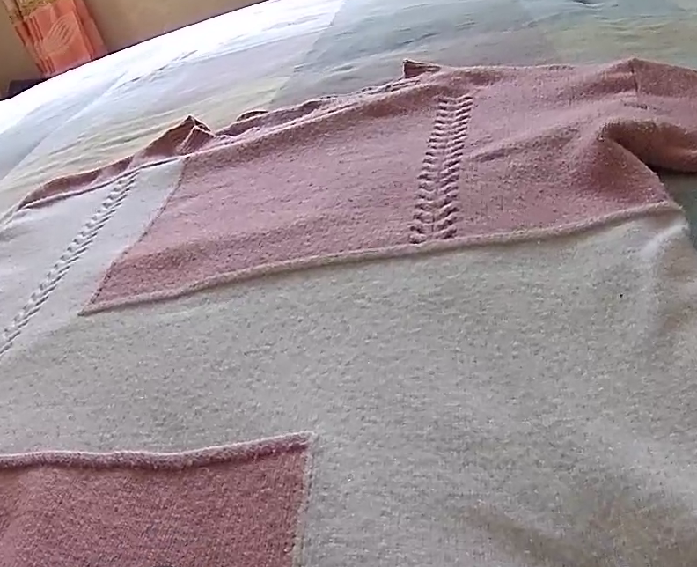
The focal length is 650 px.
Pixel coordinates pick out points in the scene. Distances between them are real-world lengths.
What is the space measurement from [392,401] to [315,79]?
0.44m

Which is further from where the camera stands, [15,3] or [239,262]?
[15,3]

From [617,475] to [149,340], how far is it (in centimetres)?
20.1

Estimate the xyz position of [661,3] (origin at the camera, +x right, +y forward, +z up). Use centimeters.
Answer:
(33.9, 64.0, 33.7)

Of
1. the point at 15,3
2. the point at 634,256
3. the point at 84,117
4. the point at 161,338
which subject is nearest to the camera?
the point at 634,256

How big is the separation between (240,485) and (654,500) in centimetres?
12.2

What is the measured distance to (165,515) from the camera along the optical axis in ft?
0.64

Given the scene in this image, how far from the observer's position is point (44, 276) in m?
0.39

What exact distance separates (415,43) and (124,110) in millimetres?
344

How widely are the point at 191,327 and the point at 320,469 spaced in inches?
4.39

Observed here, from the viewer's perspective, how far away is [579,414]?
7.20 inches

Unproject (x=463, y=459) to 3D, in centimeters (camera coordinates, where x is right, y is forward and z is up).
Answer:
(3.3, 18.1, -5.0)

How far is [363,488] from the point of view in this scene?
179 mm

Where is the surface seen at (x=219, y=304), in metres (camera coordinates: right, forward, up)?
(-0.056, 0.285, -0.008)

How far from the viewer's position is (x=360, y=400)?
0.696 ft

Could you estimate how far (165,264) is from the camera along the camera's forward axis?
13.11 inches

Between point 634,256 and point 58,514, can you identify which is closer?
point 58,514

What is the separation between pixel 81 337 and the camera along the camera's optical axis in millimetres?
299

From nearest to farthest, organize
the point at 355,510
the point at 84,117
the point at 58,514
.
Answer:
the point at 355,510
the point at 58,514
the point at 84,117

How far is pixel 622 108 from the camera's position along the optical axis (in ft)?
1.14

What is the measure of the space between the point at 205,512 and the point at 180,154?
0.37 meters

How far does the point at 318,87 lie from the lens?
55.5cm

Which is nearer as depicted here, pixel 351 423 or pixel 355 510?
pixel 355 510
